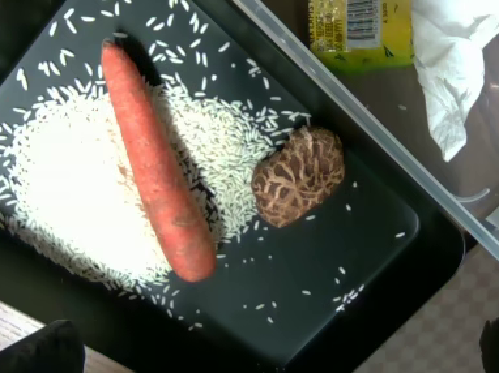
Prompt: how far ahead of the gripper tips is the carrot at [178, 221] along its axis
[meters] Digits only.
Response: 0.127

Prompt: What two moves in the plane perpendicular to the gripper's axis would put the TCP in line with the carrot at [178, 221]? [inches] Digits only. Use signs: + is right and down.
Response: (-2.2, 1.7)

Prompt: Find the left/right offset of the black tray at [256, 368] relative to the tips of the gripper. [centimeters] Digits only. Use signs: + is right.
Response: -1.9

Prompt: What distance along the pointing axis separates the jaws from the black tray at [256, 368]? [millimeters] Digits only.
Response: 149

